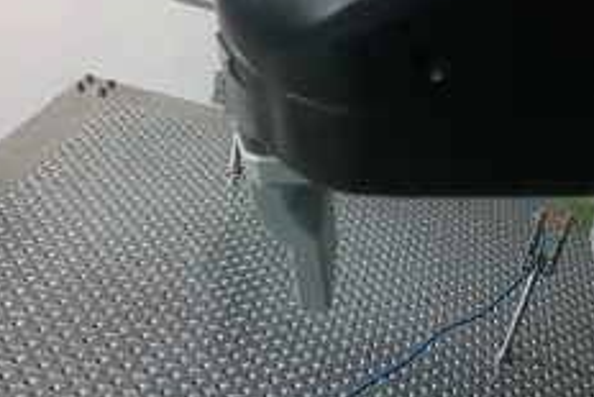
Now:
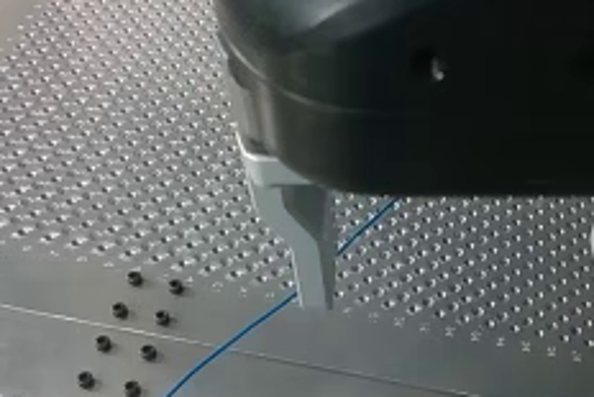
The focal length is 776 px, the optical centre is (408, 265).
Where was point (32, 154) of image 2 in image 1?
out of view
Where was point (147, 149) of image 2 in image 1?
[67, 356]
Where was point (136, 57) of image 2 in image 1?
[72, 260]
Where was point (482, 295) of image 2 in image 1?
out of view
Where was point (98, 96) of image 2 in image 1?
[25, 299]
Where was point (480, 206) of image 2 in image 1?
out of view
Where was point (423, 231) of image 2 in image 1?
out of view
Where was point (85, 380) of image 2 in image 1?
out of view
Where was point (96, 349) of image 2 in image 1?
out of view
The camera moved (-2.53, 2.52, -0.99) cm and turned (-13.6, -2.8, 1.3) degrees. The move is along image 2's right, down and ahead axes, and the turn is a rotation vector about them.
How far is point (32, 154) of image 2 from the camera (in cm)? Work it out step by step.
Match in image 1: out of view, so can't triangulate
Depth ≈ 64.0 cm
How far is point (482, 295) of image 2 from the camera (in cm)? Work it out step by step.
Match in image 1: out of view, so can't triangulate
Depth ≈ 62.3 cm
